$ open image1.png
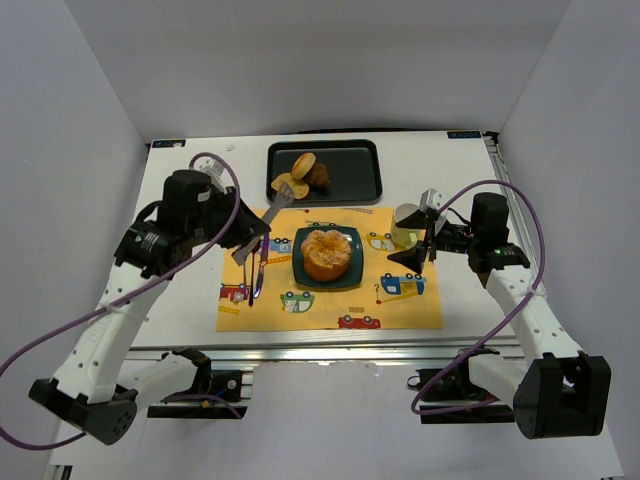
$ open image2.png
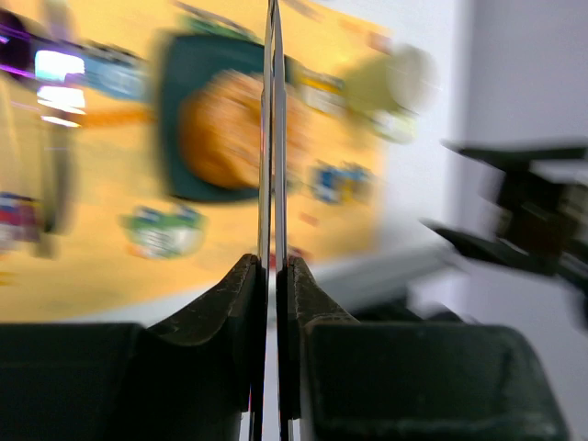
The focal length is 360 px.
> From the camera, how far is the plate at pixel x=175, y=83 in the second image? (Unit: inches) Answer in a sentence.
The depth is 14.7 inches.
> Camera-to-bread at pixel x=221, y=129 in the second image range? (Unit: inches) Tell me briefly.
Roughly 13.3 inches from the viewpoint.
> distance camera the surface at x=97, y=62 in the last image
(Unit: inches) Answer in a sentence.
The camera is 13.5 inches from the surface at x=97, y=62 in the last image.
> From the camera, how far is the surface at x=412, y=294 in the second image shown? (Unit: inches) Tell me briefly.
Approximately 29.1 inches.
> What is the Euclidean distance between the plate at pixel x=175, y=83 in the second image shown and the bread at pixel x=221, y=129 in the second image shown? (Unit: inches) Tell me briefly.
Close to 3.5 inches.
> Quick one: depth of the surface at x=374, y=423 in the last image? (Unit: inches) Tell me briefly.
Estimated at 1.1 inches.
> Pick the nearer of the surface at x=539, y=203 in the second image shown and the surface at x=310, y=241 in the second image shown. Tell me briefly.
Closer: the surface at x=539, y=203 in the second image shown
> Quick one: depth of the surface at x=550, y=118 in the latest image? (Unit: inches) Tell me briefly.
Depth: 25.9 inches.
